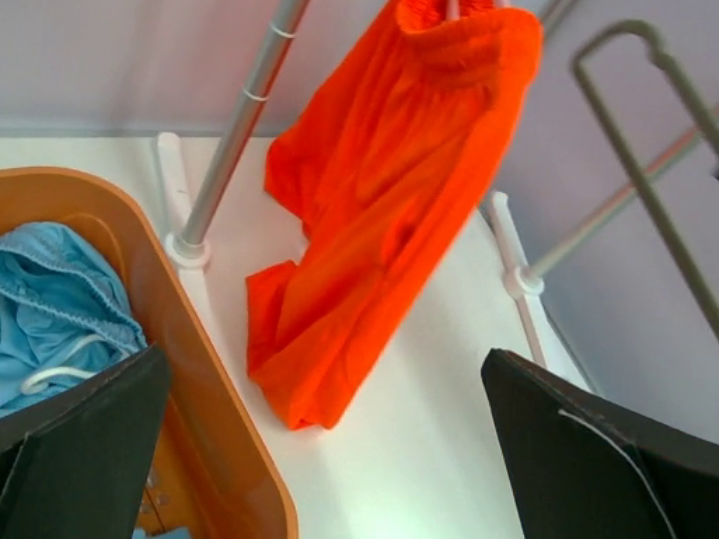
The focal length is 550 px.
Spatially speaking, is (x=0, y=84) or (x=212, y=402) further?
(x=0, y=84)

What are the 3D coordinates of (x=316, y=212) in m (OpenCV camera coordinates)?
(-0.054, -0.071, 0.680)

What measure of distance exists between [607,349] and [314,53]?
63.7 cm

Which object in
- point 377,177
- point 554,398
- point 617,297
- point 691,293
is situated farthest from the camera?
point 617,297

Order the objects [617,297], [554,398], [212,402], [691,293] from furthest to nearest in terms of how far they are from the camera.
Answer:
[617,297] > [691,293] > [212,402] > [554,398]

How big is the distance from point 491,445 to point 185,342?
0.425 m

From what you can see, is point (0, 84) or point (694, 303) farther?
point (694, 303)

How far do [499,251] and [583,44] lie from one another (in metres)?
0.342

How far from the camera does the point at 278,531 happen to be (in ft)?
1.198

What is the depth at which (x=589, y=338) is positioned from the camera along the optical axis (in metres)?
0.908

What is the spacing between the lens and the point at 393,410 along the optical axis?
64.7 cm

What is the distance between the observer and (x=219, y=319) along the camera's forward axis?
24.11 inches

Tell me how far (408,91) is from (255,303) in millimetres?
295

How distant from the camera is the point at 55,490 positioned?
8.5cm

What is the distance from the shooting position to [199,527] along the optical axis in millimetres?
464

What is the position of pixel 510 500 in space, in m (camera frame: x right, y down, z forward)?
(0.181, 0.277, 0.647)

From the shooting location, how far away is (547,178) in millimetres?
944

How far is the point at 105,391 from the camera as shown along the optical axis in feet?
0.347

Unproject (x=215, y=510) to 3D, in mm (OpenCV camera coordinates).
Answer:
(-125, 208, 457)

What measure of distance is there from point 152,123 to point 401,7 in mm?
411

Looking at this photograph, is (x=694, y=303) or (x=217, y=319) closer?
(x=217, y=319)

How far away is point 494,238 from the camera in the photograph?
934 mm

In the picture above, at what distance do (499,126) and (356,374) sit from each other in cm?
23.5
